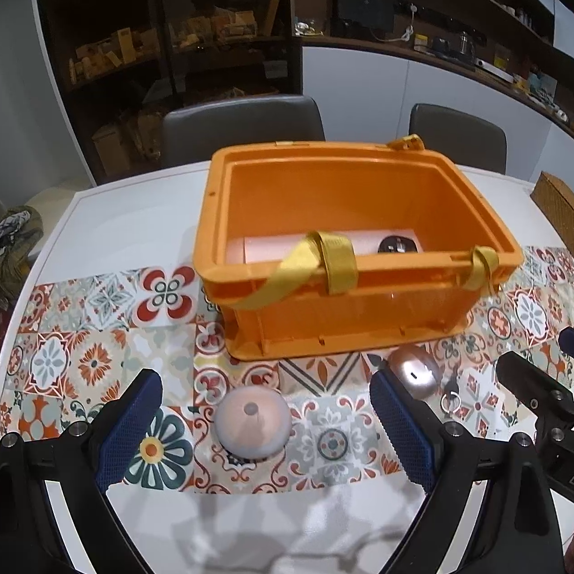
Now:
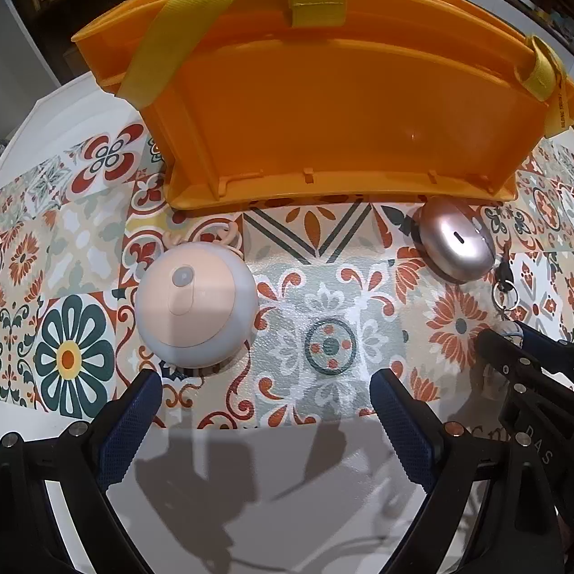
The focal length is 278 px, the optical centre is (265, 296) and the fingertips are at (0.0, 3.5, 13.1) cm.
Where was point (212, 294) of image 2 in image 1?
[268, 419]
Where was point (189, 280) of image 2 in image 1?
[255, 411]
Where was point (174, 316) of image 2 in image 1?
[245, 431]
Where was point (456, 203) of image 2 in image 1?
[415, 350]
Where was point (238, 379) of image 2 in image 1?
[278, 464]
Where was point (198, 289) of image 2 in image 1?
[261, 417]
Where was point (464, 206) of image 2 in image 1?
[420, 350]
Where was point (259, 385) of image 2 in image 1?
[291, 467]
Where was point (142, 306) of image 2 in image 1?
[220, 423]
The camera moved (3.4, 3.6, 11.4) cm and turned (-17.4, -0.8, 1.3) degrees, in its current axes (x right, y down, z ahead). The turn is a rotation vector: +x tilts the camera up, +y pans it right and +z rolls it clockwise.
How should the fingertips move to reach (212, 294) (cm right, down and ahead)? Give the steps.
Match in image 1: (268, 419)
Lens distortion: small
Without the rotation = (268, 419) rotated by (17.4, 0.8, -1.3) degrees = (273, 327)
Parallax in x = 273 - 212 = 61 px
Pixels from centre = 273 - 265 = 8 px
Depth = (focal length * move right - pixels from centre * move ahead) / parallax = (278 * 3.4 - 8 * 11.4) / 61 = (945.2 - 91.2) / 61 = 854 / 61 = 14.0 cm
Right of the camera = (x - centre x) * depth / focal length = (212 - 265) * 14.0 / 278 = -2.7 cm
Down from the camera = (y - centre y) * depth / focal length = (294 - 296) * 14.0 / 278 = -0.1 cm
Offset = (right, down, depth) - fingertips = (-2.7, -0.1, 14.0) - (0.0, 3.5, 13.1) = (-2.7, -3.6, 0.9) cm
Between the fingers? no
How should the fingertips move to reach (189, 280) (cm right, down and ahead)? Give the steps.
Match in image 1: (255, 411)
Lens distortion: small
Without the rotation = (255, 411) rotated by (17.4, 0.8, -1.3) degrees = (261, 321)
Parallax in x = 261 - 189 = 72 px
Pixels from centre = 261 - 265 = -4 px
Depth = (focal length * move right - pixels from centre * move ahead) / parallax = (278 * 3.4 - (-4) * 11.4) / 72 = (945.2 - (-45.6)) / 72 = 990.8 / 72 = 13.8 cm
Right of the camera = (x - centre x) * depth / focal length = (189 - 265) * 13.8 / 278 = -3.8 cm
Down from the camera = (y - centre y) * depth / focal length = (280 - 296) * 13.8 / 278 = -0.8 cm
Offset = (right, down, depth) - fingertips = (-3.8, -0.8, 13.8) - (0.0, 3.5, 13.1) = (-3.8, -4.3, 0.7) cm
Between the fingers? no
